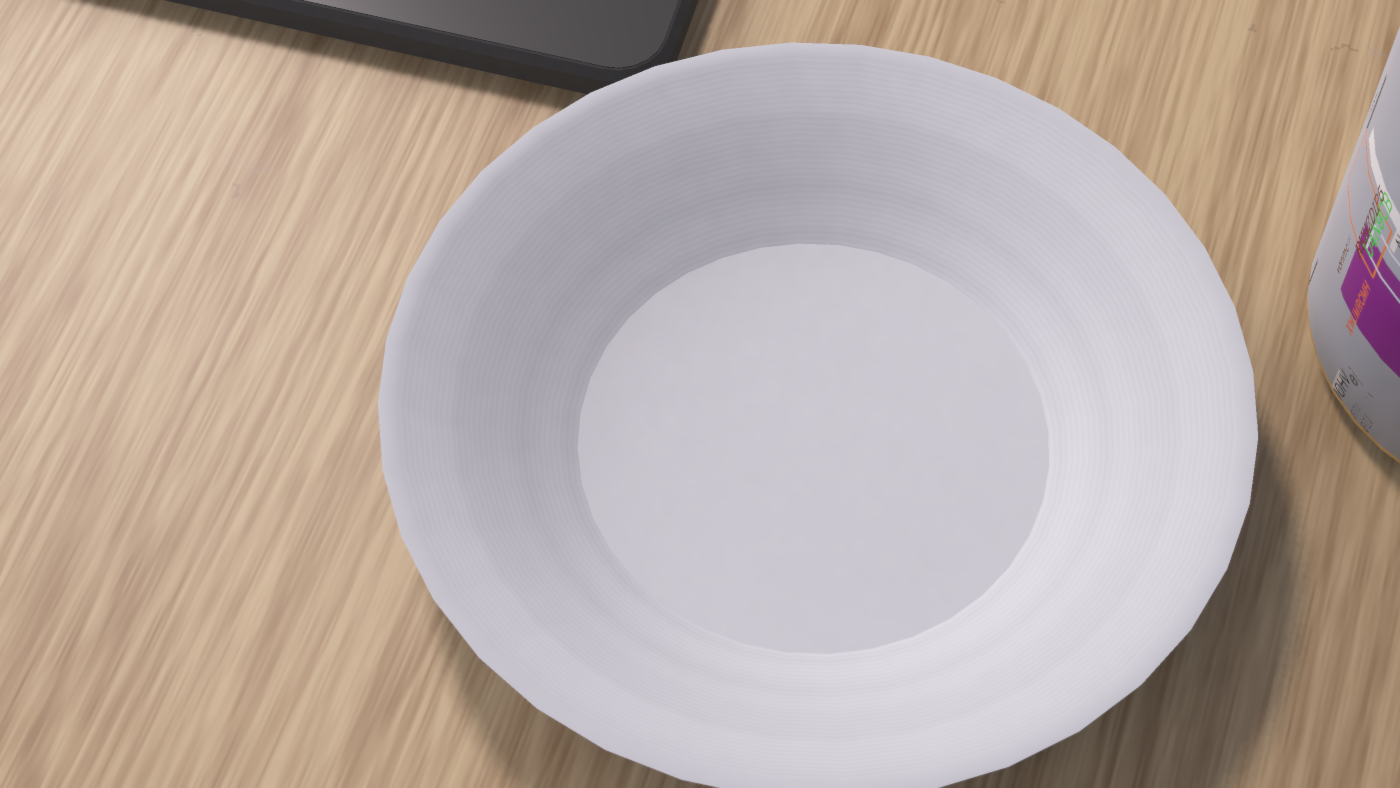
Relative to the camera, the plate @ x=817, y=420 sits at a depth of 41.4 cm.
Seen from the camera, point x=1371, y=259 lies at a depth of 38.7 cm.
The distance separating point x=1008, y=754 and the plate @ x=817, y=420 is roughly 7.3 cm.
